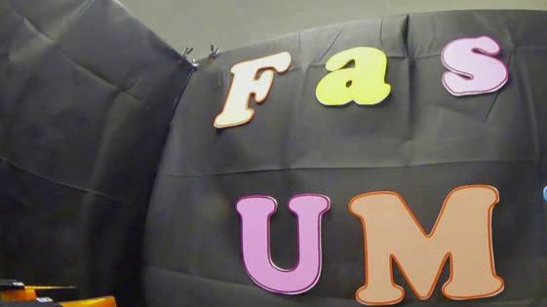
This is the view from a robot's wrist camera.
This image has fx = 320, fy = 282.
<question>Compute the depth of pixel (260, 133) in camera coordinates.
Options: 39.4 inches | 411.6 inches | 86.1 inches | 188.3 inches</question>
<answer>39.4 inches</answer>
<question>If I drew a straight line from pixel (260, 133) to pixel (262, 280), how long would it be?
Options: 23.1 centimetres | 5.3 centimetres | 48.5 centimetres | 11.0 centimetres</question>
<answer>48.5 centimetres</answer>
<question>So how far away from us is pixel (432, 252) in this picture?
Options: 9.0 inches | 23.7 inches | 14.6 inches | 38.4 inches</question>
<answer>23.7 inches</answer>
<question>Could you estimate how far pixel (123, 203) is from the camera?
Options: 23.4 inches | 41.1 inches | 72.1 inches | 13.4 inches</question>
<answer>41.1 inches</answer>
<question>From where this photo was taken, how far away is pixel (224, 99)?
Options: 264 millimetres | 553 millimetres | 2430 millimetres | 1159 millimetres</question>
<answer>1159 millimetres</answer>
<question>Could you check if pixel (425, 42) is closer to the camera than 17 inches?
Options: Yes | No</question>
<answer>No</answer>
